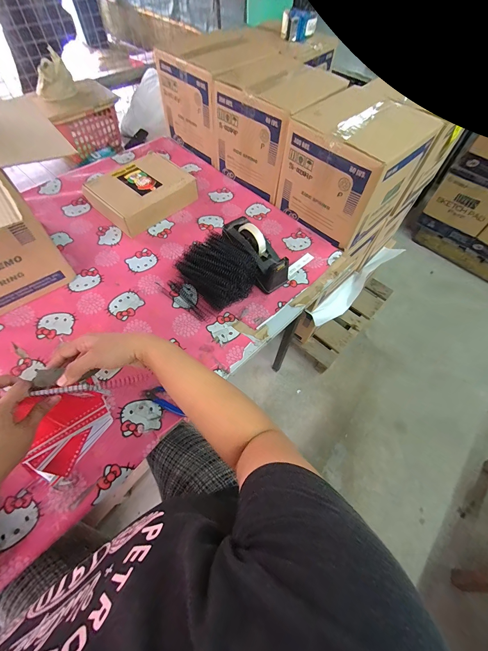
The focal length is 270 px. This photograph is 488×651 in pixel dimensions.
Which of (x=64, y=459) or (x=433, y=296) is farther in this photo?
(x=433, y=296)

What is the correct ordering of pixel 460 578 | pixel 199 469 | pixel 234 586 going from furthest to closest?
pixel 460 578, pixel 199 469, pixel 234 586

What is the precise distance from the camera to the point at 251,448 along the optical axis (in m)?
0.33

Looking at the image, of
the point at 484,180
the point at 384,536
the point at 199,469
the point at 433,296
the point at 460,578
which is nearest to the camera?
the point at 199,469

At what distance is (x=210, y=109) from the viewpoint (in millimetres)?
845

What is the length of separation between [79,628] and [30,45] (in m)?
2.17

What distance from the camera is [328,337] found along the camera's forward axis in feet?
4.45

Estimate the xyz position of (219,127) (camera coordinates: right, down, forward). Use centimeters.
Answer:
(-7.8, -62.4, 86.0)

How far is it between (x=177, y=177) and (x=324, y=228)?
1.512ft

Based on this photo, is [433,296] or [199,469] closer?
[199,469]

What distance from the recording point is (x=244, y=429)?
35.2 cm

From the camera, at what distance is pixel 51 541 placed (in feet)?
1.49

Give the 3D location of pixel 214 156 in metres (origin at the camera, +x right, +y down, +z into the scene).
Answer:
(-0.104, -0.597, 0.964)

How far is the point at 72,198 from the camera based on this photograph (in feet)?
2.94

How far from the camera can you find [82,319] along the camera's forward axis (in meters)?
0.66

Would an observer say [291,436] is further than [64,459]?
Yes

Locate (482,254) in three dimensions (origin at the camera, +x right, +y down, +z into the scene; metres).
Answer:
(1.365, -0.407, 1.559)

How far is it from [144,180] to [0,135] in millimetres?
355

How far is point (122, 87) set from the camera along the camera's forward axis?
1.68 m

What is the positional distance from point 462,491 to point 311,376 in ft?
2.48

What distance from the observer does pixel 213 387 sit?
37.7 centimetres

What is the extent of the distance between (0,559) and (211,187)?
102.0 cm

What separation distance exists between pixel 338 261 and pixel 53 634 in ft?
2.73
